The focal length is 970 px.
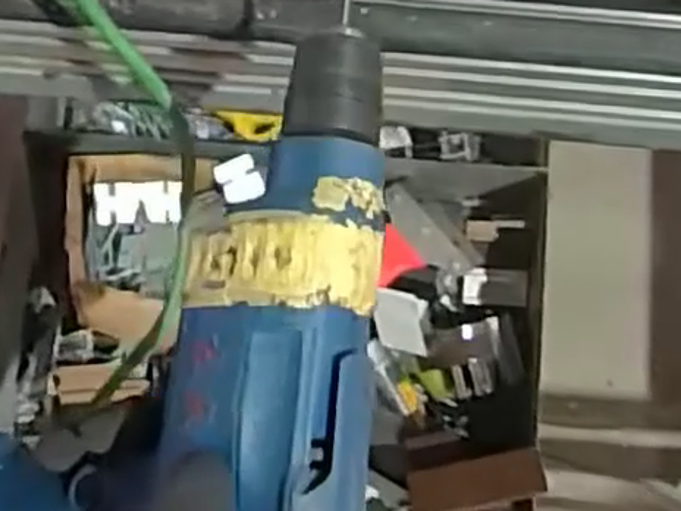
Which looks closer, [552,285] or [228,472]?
[228,472]

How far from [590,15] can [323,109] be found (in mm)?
180

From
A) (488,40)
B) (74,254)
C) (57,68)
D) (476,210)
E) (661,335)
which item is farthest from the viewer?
(661,335)

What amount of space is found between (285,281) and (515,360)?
0.442 metres

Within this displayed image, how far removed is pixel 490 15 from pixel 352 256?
0.178 metres

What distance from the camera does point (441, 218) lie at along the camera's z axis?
73.0cm

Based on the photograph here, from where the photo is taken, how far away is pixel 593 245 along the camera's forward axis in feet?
4.292

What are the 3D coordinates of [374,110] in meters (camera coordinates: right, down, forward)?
(0.013, -0.054, 0.359)

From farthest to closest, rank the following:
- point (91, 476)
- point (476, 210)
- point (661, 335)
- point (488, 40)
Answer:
point (661, 335)
point (476, 210)
point (488, 40)
point (91, 476)

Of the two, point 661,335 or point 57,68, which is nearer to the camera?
point 57,68

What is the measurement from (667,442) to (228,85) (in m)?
0.914

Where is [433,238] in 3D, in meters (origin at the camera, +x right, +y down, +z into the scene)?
(0.069, -0.013, 0.722)

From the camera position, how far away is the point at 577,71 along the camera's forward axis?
0.465 m

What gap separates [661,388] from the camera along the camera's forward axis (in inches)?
48.85

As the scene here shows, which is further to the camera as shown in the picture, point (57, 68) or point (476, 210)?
point (476, 210)

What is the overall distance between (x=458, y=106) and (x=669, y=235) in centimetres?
85.8

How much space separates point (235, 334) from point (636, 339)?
1016 mm

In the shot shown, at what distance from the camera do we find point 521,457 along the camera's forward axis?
2.178 ft

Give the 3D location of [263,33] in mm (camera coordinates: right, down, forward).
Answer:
(-37, -106, 463)

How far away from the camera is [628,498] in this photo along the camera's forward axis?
1.230 metres

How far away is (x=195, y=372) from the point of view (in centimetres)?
34.1

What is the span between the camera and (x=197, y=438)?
33.3 cm

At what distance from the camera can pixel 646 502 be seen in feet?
4.024
